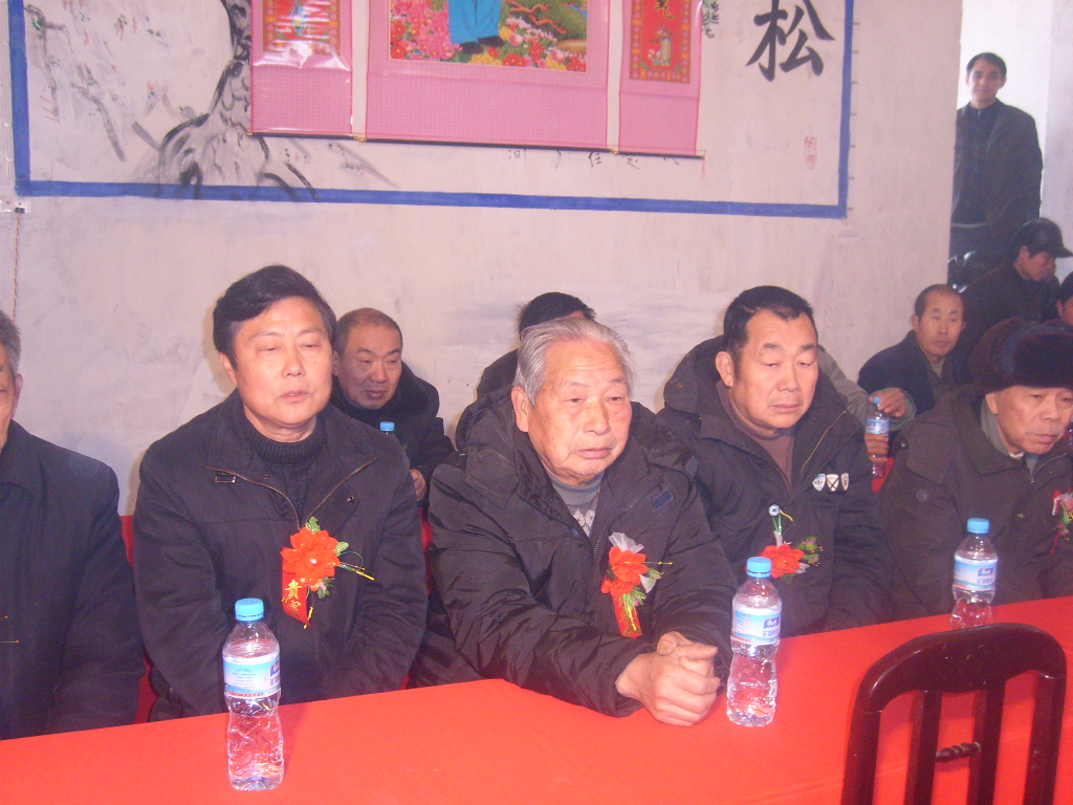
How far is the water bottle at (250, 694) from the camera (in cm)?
124.0
